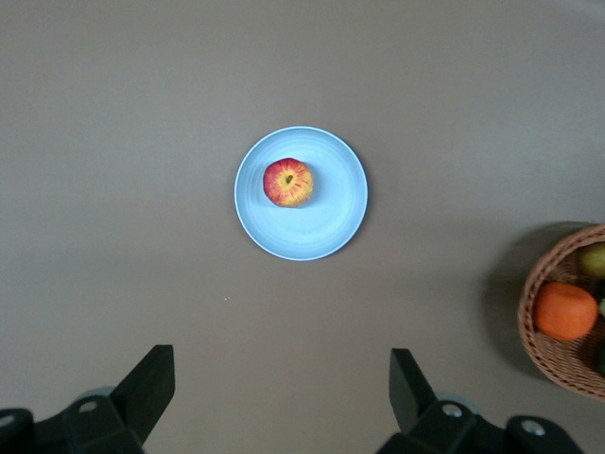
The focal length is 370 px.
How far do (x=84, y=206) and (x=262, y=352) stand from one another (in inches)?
15.11

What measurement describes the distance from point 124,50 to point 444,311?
64.5cm

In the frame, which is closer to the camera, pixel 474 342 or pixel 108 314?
pixel 474 342

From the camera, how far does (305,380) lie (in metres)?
0.604

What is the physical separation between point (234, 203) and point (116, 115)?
238mm

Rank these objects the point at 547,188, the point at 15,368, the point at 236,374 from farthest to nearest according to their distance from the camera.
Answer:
the point at 15,368 > the point at 236,374 > the point at 547,188

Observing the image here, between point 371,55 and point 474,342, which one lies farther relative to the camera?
point 474,342

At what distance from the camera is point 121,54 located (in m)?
0.571

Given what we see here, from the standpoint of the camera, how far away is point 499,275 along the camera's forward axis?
1.806ft

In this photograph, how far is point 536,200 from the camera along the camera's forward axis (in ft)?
1.744

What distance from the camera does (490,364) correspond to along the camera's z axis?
56.9 centimetres

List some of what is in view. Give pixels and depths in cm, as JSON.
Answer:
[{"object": "apple", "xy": [287, 183], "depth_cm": 50.5}, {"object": "pale blue plate", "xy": [325, 227], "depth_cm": 56.2}, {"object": "oval basket", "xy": [549, 350], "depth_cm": 52.2}]

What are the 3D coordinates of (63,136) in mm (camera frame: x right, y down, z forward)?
(-397, -155, 597)

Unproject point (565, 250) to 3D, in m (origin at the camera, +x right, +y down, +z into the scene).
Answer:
(0.339, 0.025, 0.473)

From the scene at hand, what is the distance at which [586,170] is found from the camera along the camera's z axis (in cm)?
51.9

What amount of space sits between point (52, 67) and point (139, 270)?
355 mm

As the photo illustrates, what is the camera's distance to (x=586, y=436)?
22.27 inches

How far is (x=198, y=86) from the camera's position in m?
0.564
